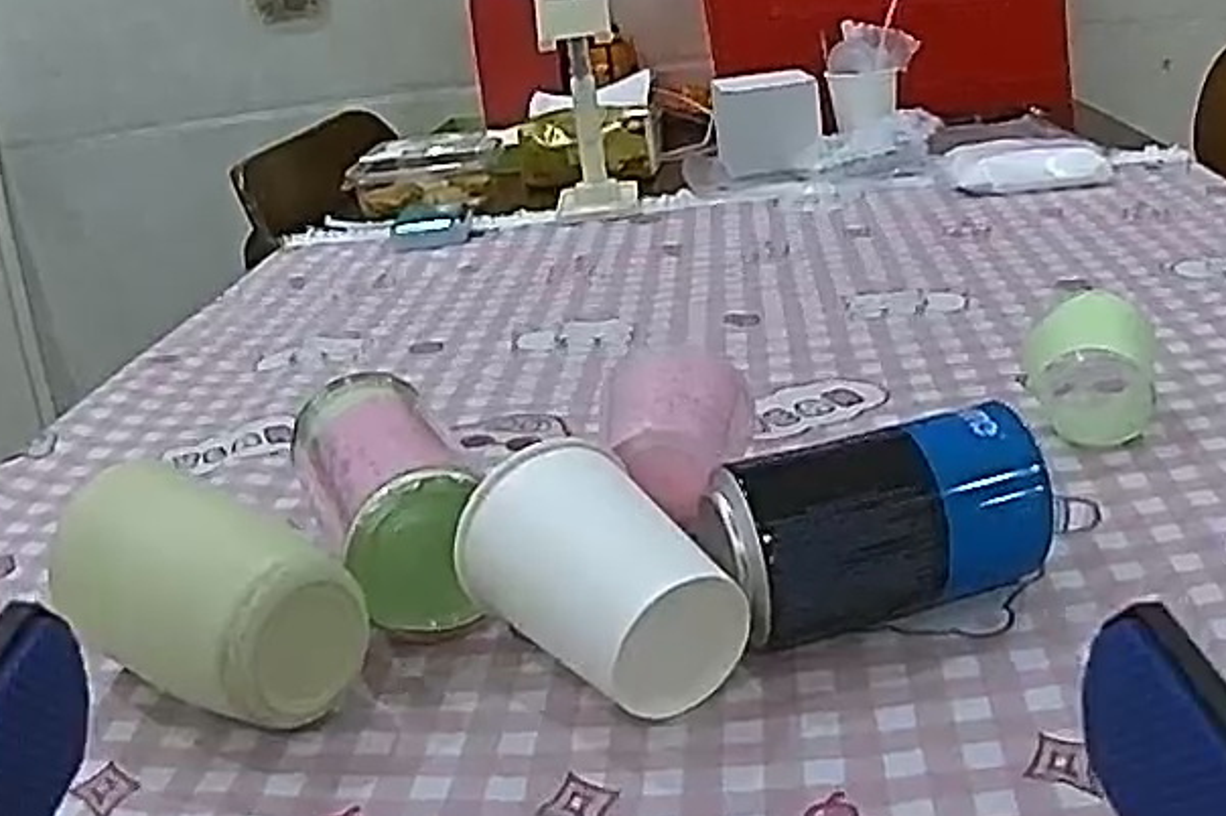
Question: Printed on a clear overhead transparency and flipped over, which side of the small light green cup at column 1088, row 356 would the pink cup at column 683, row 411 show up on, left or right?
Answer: Right

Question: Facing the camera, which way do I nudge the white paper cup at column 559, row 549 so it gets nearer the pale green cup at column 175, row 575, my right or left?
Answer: Right

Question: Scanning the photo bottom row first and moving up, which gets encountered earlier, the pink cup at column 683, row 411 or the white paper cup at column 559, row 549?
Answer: The white paper cup

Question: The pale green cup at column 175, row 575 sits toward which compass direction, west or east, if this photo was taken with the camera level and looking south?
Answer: East

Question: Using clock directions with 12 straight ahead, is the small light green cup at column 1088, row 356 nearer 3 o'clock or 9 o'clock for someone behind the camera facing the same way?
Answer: 3 o'clock

